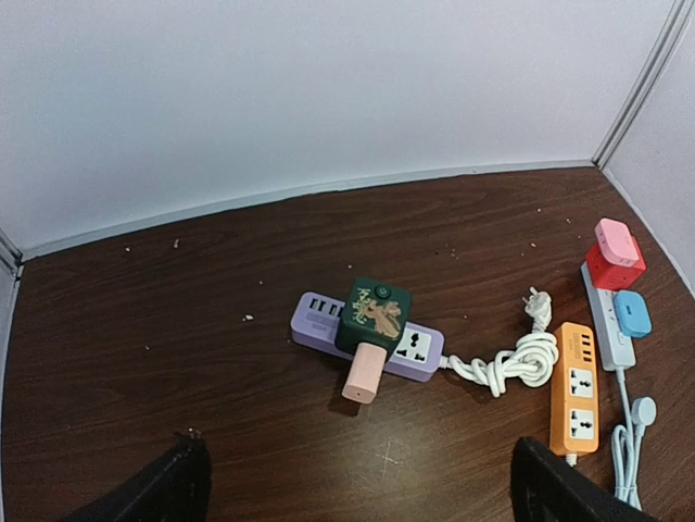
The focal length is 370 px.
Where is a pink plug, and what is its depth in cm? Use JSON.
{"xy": [363, 374], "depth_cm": 29.8}
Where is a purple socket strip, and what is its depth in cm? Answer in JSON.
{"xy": [419, 348], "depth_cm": 36.5}
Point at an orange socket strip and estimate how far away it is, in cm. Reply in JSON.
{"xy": [573, 387], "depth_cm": 35.0}
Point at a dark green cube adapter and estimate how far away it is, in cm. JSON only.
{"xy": [375, 315], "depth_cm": 31.3}
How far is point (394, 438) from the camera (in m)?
0.340
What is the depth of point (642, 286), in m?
0.483
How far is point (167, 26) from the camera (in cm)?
29.1
